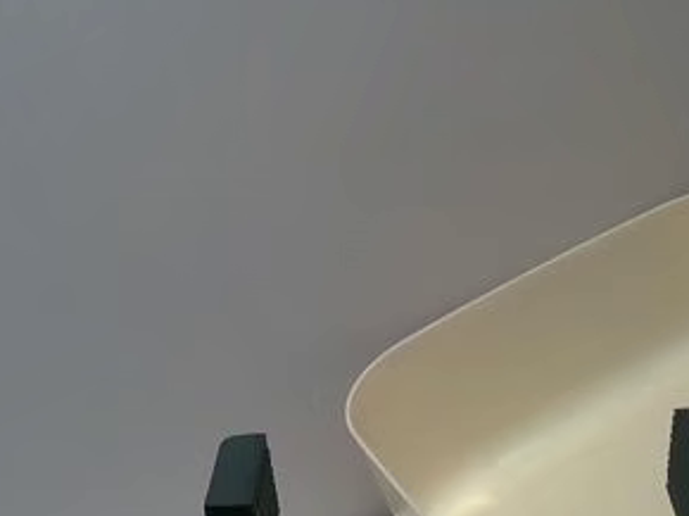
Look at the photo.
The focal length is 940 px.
range to pixel (200, 417) (meters): 0.382
measured depth of pixel (628, 422) (meters): 0.423
pixel (200, 417) to pixel (143, 72) dist (meters): 0.137
distance pixel (435, 381) to pixel (628, 422) (meters): 0.095
straight-line distance pixel (393, 122) to pixel (155, 72) (meters): 0.099
pixel (143, 72) z distance from camera (meters): 0.344
sensor-to-pixel (188, 136) distance (meters): 0.357
